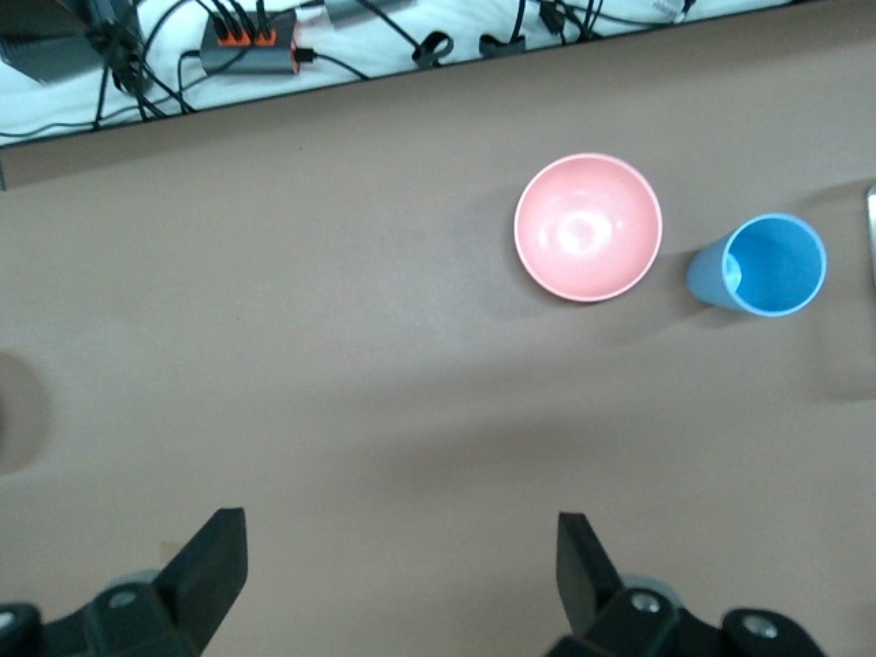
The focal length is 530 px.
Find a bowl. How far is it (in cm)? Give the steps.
Pixel: (589, 219)
Opposite edges: (588, 153), (588, 301)
Apparent span = 301 - 153 = 148 px
True span ≈ 14.1 cm
Depth = focal length * true span / apparent span = 530 * 14.1 / 148 = 50.5 cm
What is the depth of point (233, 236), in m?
0.562
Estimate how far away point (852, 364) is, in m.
0.537
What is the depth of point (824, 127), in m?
0.535
